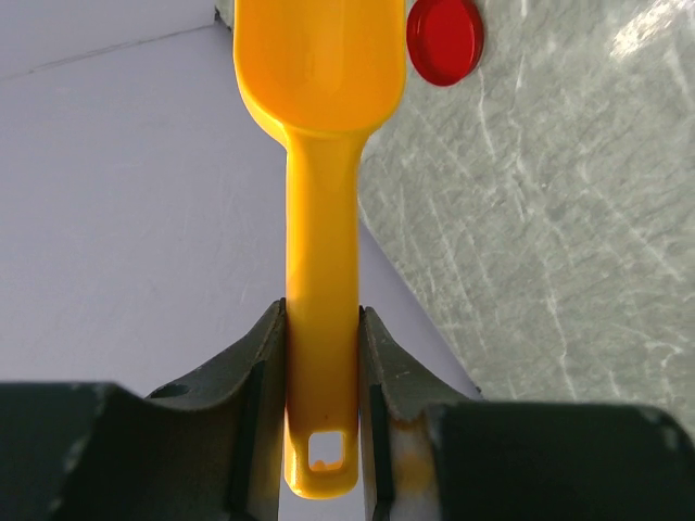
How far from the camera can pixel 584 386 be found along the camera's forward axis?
0.388m

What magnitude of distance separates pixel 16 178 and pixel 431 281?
49.1 centimetres

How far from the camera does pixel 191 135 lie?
1.850ft

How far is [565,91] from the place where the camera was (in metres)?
0.269

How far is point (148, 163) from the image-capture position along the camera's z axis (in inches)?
21.05

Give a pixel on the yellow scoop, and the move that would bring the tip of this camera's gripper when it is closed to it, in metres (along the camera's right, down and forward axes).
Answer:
[324, 206], offset (-0.001, -0.035, -0.020)

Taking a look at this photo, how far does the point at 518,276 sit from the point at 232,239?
1.125ft

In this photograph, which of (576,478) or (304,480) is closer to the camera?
(576,478)

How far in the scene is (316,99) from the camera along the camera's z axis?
0.434 ft

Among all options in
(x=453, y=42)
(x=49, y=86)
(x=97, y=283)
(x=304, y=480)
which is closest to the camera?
(x=304, y=480)

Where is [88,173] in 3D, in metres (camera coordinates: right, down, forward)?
(-0.310, -0.109, 0.508)

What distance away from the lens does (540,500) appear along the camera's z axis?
1.17 inches

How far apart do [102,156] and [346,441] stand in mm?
527

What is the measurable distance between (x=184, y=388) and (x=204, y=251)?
0.474m

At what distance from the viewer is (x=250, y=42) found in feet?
0.436

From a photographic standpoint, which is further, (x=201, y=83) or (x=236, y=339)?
(x=201, y=83)

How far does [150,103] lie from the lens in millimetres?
557

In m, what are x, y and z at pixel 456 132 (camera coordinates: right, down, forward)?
(0.092, -0.109, 0.354)
